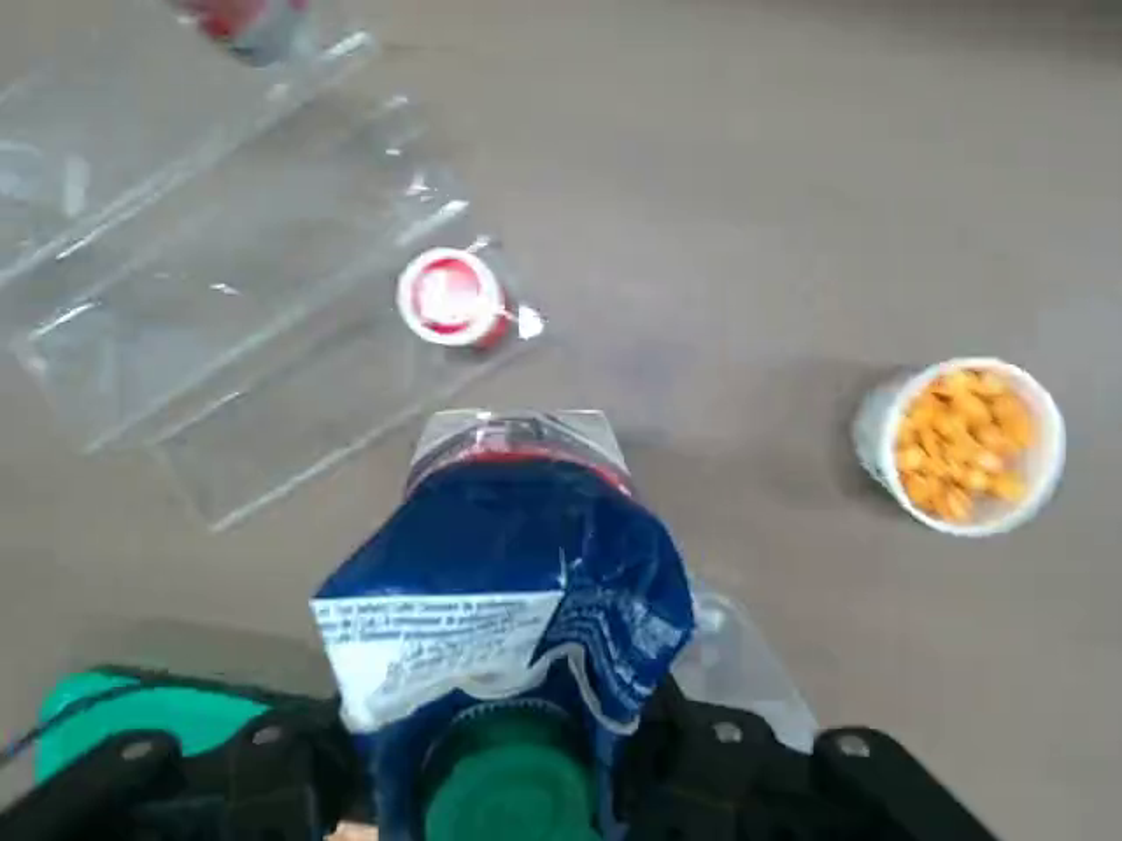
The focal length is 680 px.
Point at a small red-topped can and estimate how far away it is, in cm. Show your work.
Pixel: (451, 295)
Edge pixels: (426, 253), (476, 347)
Apparent span = sqrt((476 - 426)^2 + (347 - 253)^2) = 106 px
Physical span: about 6.1 cm
Distance = focal length * physical span / apparent span = 680 * 6.1 / 106 = 39.1 cm
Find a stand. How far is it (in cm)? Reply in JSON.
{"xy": [227, 351], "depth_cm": 50.4}
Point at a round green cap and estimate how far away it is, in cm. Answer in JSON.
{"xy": [509, 778], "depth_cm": 9.4}
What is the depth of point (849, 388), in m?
0.504
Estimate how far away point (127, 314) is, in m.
0.502
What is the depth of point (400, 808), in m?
0.109
